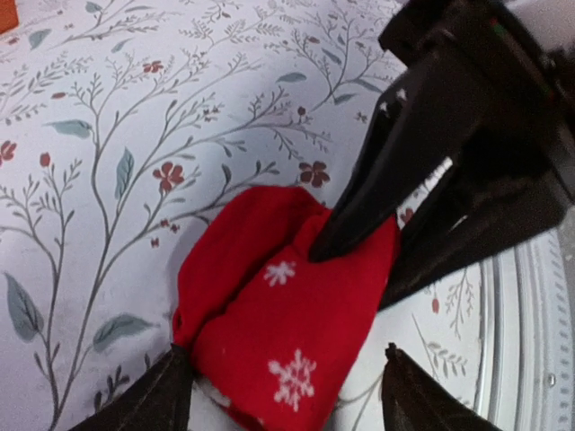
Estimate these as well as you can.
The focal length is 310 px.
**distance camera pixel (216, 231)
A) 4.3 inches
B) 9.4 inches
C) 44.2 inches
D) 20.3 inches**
A

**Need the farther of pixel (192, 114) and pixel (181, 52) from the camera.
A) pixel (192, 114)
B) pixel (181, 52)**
B

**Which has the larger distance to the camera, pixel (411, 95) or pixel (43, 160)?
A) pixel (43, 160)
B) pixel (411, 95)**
A

